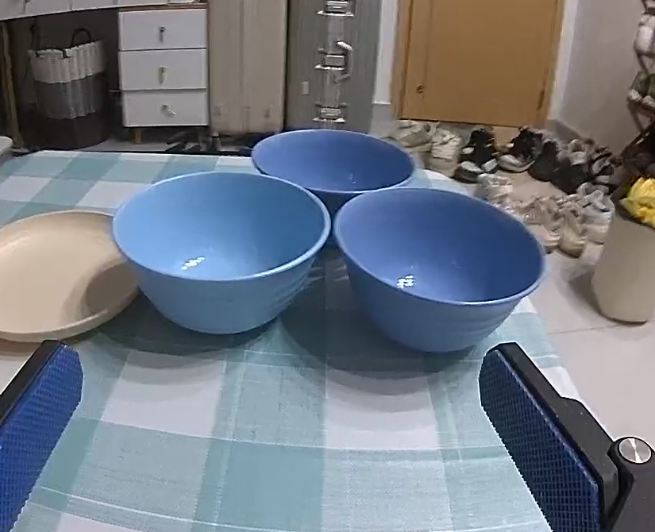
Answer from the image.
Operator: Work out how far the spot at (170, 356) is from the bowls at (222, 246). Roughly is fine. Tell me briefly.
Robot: About 12 cm, straight-line.
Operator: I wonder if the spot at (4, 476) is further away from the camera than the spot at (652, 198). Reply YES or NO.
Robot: NO
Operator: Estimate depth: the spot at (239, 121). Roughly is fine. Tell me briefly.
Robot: 185 cm from the camera.
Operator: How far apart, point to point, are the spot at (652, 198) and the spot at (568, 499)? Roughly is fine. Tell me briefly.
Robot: Looks like 125 cm.
